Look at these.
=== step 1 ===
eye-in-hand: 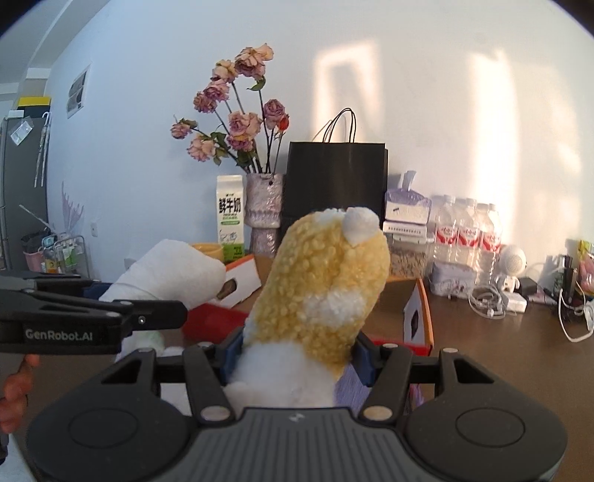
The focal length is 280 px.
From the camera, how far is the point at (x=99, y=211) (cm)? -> roughly 128.5 centimetres
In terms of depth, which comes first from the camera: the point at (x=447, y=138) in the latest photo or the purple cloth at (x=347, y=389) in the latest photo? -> the purple cloth at (x=347, y=389) in the latest photo
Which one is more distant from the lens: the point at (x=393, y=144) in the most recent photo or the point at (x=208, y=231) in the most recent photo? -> the point at (x=208, y=231) in the most recent photo
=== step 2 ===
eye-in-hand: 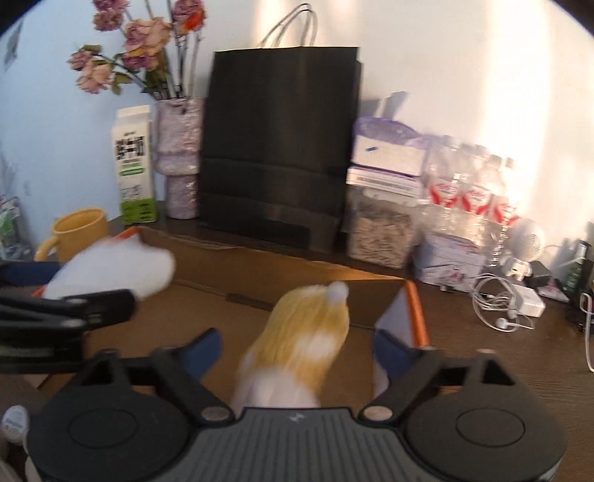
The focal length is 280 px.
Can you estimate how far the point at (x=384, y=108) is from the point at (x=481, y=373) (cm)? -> roughly 44.2 centimetres
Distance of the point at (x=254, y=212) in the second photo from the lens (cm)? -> roughly 45.7 centimetres
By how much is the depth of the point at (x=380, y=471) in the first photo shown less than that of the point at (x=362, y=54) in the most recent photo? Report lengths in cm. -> 33.4 centimetres
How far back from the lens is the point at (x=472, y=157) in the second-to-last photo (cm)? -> roughly 57.1 centimetres
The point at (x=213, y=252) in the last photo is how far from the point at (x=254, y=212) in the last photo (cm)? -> roughly 18.2 centimetres
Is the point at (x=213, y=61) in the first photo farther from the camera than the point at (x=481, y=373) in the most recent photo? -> yes
